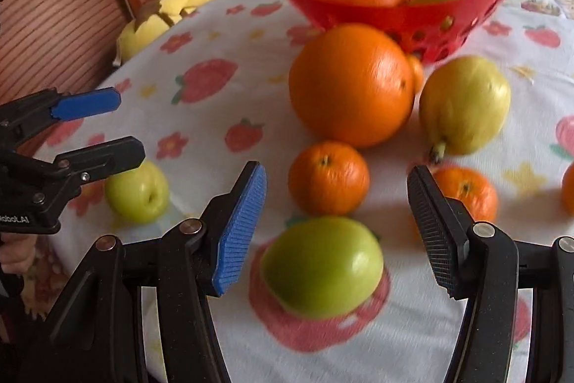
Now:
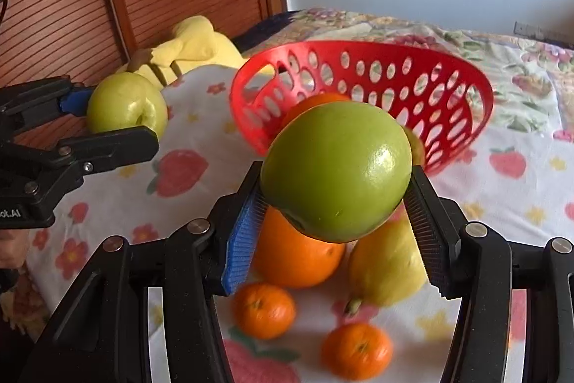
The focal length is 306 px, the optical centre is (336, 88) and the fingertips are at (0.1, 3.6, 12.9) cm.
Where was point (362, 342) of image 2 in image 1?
[464, 182]
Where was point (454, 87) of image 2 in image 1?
out of view
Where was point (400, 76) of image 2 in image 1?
out of view
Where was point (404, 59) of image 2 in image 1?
out of view
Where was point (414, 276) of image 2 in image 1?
[497, 104]
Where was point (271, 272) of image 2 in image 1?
[336, 123]
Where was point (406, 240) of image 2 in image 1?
[478, 64]
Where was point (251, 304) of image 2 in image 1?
[318, 162]
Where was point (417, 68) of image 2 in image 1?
out of view
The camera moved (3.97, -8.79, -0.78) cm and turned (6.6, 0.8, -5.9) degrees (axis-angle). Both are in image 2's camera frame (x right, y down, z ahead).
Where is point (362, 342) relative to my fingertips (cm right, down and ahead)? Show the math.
Match in image 1: (464, 182)
Lens distortion: too large to triangulate
Estimated depth ≈ 14.0 cm
Right of the camera ≈ 1.6 cm
Down from the camera ≈ 15.7 cm
From the fingertips = (right, down, depth) − fingertips = (1.6, 15.7, 14.0) − (0.1, 3.6, 12.9) = (1.5, 12.1, 1.1) cm
Between the fingers? no
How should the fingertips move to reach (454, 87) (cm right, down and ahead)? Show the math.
Match in image 1: out of view, so can't triangulate
Estimated depth ≈ 31.5 cm
Right of the camera ≈ 13.0 cm
Down from the camera ≈ -0.1 cm
From the fingertips = (right, down, depth) − fingertips = (13.0, -0.1, 31.5) − (0.1, 3.6, 12.9) = (12.9, -3.7, 18.6) cm
Between the fingers? no
